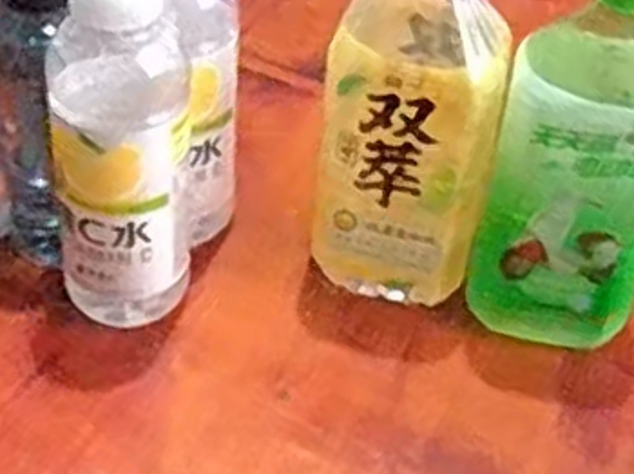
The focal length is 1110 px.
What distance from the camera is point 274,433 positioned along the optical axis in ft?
1.81

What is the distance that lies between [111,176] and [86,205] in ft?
0.07

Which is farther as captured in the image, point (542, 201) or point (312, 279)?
point (312, 279)

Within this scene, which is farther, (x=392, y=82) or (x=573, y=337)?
(x=573, y=337)

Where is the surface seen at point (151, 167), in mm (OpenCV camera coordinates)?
(-78, -33, 526)

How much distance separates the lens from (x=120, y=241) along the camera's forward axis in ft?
1.80

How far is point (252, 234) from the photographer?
65.5 centimetres

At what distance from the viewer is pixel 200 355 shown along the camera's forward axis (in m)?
0.58

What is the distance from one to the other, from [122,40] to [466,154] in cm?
17.6

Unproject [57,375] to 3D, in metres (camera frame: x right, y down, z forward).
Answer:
(-0.131, 0.070, 0.572)

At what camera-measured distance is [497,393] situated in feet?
1.90

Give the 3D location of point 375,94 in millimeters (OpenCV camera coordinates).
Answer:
(28, -69, 531)

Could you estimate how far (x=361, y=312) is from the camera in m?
0.61

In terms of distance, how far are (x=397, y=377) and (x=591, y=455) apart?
106 mm

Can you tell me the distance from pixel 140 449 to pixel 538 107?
0.822ft

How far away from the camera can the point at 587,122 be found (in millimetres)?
507

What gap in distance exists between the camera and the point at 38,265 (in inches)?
24.62

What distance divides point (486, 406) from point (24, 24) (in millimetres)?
309

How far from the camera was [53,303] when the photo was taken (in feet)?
1.99

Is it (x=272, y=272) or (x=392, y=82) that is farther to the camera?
(x=272, y=272)

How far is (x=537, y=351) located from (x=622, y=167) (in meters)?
0.13
